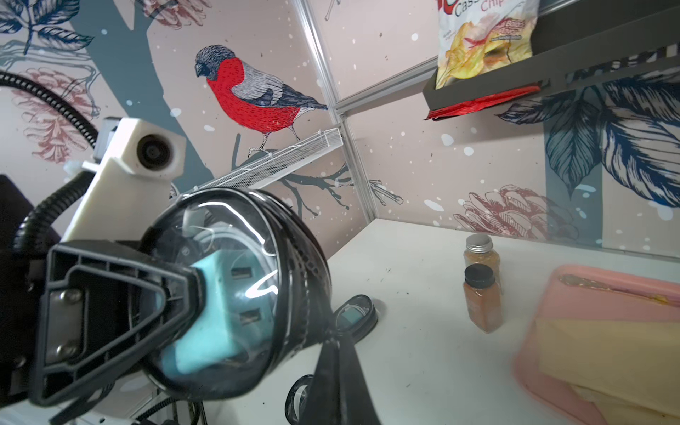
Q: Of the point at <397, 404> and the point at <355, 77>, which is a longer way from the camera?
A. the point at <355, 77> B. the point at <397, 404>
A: A. the point at <355, 77>
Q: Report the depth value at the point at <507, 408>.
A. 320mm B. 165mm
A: A. 320mm
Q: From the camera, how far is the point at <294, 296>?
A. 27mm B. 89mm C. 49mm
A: B. 89mm
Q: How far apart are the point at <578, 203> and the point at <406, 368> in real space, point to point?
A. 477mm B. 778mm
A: A. 477mm
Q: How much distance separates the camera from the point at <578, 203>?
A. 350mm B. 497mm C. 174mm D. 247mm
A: B. 497mm
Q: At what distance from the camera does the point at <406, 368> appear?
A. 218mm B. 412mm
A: B. 412mm
